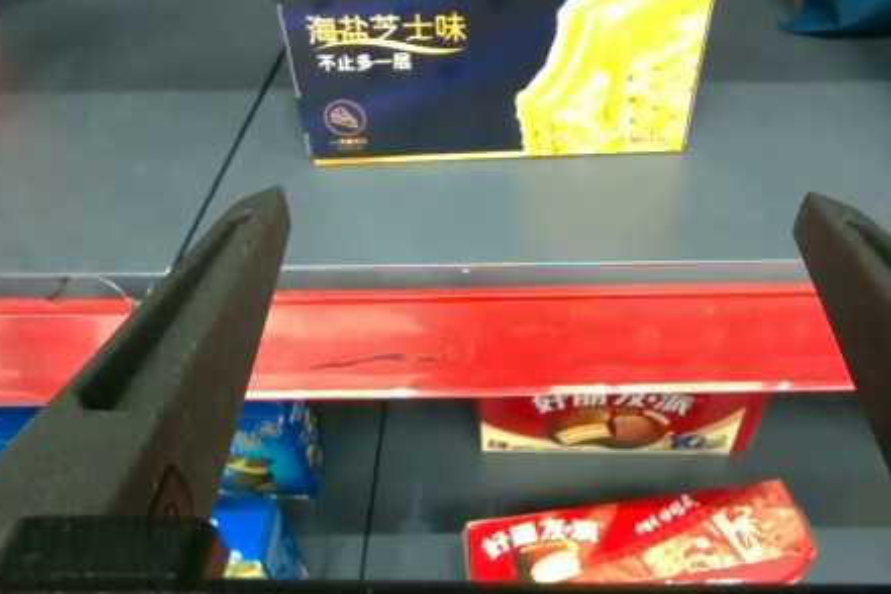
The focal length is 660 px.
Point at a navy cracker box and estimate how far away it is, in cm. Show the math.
Position in the image: (493, 19)
Edges: (281, 22), (713, 7)
Size in the image = sqrt((713 - 281)^2 + (22 - 7)^2) = 432 px
Real size ≈ 18.6 cm
Distance = focal length * real size / size in the image = 660 * 18.6 / 432 = 28.4 cm
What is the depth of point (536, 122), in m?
0.315
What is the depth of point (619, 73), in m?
0.305
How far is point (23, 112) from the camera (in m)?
0.347
